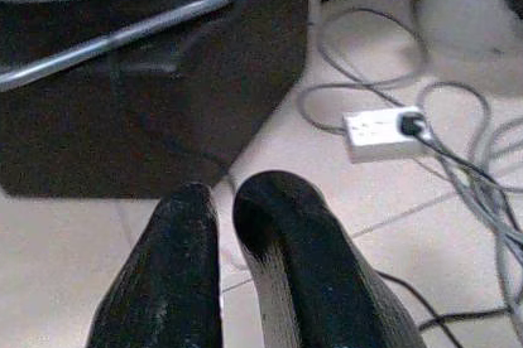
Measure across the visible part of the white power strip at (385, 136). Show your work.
Real size ≈ 8.9 cm
Edges: (383, 110), (388, 159)
Size in pixels = √((388 - 383)² + (159 - 110)²) = 49 px
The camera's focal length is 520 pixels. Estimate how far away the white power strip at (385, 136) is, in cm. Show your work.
Distance = focal length · real size / size in pixels = 520 · 8.9 / 49 = 94.4 cm
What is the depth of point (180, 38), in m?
0.69
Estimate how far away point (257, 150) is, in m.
0.97
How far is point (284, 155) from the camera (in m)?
0.95
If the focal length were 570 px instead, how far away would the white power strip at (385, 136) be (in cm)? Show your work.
Distance = focal length · real size / size in pixels = 570 · 8.9 / 49 = 103.5 cm
